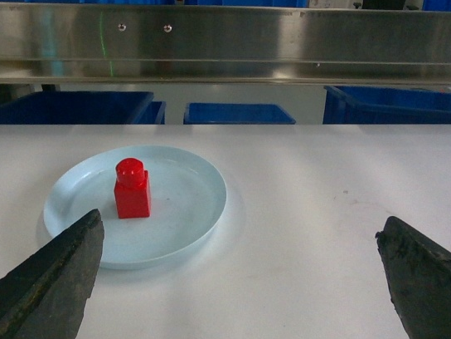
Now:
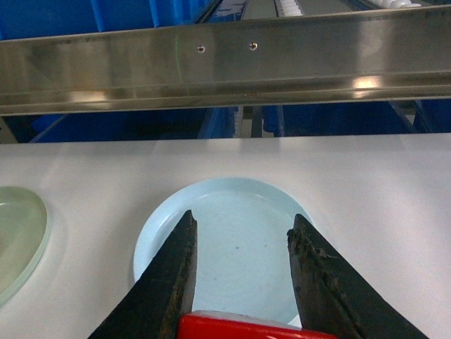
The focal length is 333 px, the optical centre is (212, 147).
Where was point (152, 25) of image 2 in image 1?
[77, 2]
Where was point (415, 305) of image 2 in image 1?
[299, 231]
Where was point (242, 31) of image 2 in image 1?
[159, 13]
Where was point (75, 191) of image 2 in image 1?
out of view
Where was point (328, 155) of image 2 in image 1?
[234, 136]
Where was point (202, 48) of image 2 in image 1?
[123, 26]
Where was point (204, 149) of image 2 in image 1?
[122, 132]
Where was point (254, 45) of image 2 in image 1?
[169, 27]
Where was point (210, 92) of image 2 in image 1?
[130, 70]
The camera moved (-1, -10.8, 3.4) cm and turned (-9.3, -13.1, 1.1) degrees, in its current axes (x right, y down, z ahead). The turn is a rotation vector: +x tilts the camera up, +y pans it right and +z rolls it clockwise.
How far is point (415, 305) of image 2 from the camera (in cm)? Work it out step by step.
Match in image 1: (299, 231)
Lens distortion: small
Corrected for the turn = (299, 231) rotated by (9.3, 13.1, -1.1) degrees = (385, 178)
Disparity in y = 178 - 305 = -127 px
Pixels from centre = 178 - 147 = 31 px
Depth = (focal length · move down - pixels from centre · move ahead) / disparity = (333 · (-10.8) - 31 · 3.4) / (-127) = (-3596.4 - 105.4) / (-127) = -3701.8 / (-127) = 29.1 cm
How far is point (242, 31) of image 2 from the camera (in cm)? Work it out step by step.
Match in image 1: (159, 13)
Lens distortion: small
Corrected for the turn = (159, 13) rotated by (9.3, 13.1, -1.1) degrees = (231, -53)
Disparity in y = -53 - 31 = -84 px
Pixels from centre = -53 - 147 = -200 px
Depth = (focal length · move down - pixels from centre · move ahead) / disparity = (333 · (-10.8) - (-200) · 3.4) / (-84) = (-3596.4 - (-680)) / (-84) = -2916.4 / (-84) = 34.7 cm
